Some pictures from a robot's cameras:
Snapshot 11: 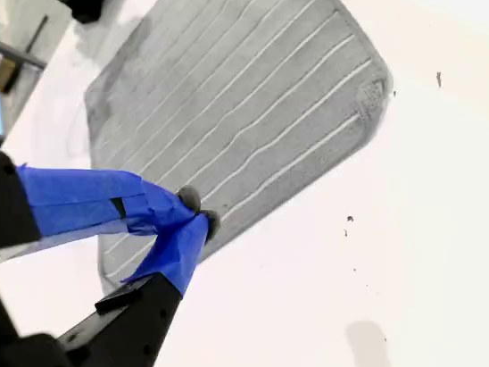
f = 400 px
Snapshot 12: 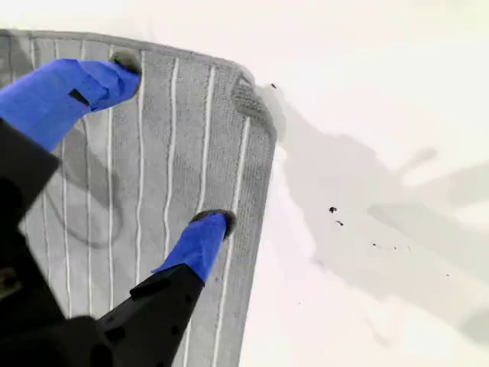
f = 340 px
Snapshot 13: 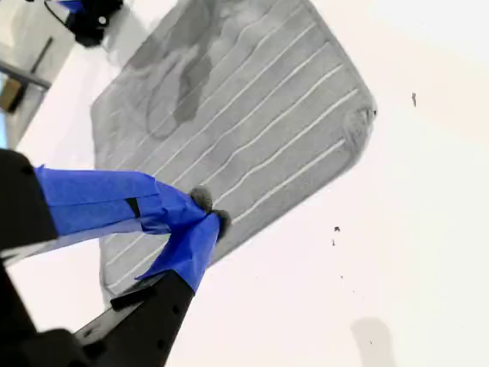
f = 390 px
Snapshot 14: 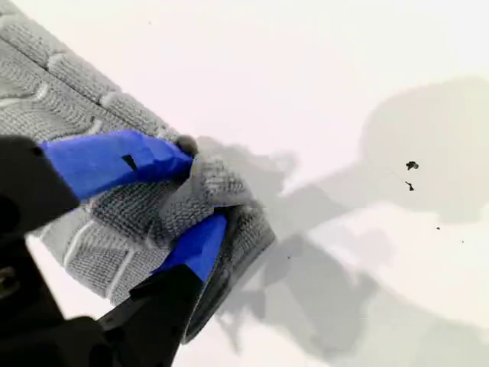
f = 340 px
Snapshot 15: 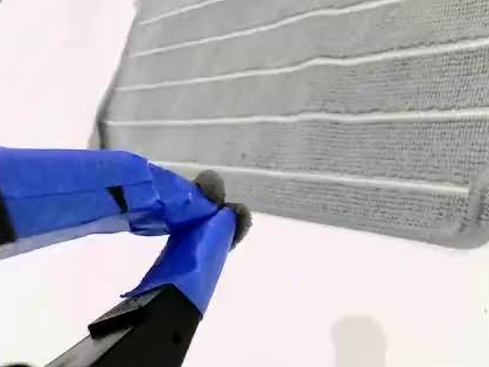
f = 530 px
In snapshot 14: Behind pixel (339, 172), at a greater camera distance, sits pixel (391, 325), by 1 in.
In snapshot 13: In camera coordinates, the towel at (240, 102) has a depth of 12 in.
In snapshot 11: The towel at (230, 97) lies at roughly 12 in from the camera.
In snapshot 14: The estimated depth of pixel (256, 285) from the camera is 7 in.
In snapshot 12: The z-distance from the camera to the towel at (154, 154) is 9 in.
